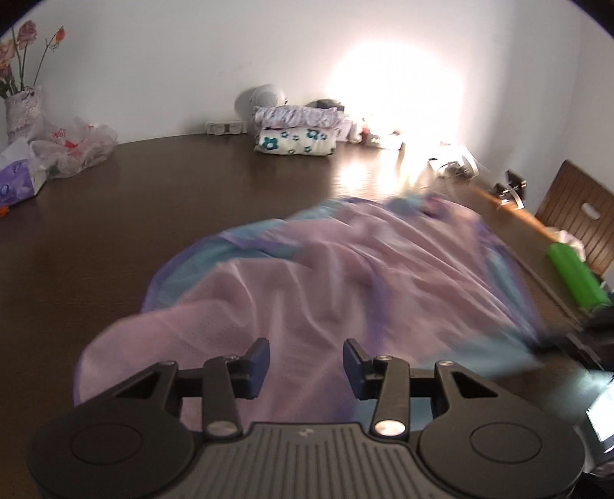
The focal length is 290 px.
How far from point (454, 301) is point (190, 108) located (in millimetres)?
699

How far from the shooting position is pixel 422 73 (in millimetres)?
596

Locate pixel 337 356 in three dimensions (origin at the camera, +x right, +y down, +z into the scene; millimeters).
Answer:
(21, 54, 191)

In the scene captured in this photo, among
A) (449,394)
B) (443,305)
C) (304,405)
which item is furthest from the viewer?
(443,305)

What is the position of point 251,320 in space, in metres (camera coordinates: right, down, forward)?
(-0.040, 0.030, 0.202)

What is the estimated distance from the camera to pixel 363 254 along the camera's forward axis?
26.9 centimetres

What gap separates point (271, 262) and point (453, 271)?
19.0cm

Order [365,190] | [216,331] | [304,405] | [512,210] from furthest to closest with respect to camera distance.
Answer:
[512,210] > [365,190] > [216,331] > [304,405]

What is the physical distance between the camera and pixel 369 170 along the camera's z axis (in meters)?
0.49

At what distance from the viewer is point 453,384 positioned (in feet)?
0.25

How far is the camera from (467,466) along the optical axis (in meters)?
0.04

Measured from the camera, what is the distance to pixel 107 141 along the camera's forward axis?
45.4 cm

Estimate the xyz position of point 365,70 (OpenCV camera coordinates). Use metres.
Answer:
(0.152, -0.540, 0.586)

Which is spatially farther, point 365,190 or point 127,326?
point 365,190

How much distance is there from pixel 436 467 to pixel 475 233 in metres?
0.37

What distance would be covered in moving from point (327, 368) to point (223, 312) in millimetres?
86

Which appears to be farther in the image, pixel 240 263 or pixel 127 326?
pixel 240 263

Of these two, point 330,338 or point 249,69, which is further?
point 249,69

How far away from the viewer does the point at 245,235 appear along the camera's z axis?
0.28 meters

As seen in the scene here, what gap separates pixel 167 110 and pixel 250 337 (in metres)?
0.66

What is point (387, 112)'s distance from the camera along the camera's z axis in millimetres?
676

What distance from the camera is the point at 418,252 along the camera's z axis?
0.950 ft

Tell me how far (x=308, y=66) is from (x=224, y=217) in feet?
1.72
